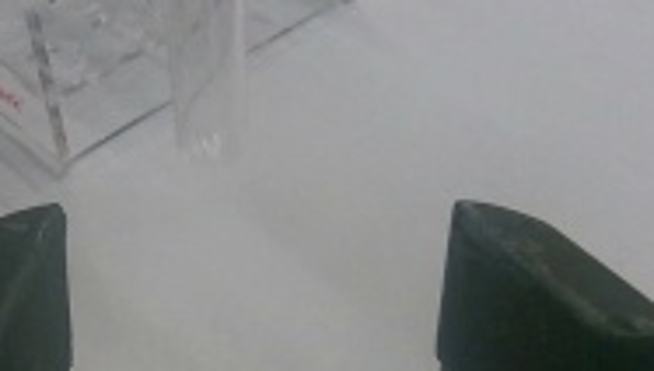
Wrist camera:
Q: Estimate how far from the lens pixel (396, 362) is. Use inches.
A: about 8.0 inches
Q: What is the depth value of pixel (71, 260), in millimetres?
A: about 218 millimetres
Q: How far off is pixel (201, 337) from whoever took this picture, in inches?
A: about 8.0 inches
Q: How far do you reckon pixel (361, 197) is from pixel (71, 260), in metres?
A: about 0.093 metres
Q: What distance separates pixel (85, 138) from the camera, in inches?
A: about 9.9 inches
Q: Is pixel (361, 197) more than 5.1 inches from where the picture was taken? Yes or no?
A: yes
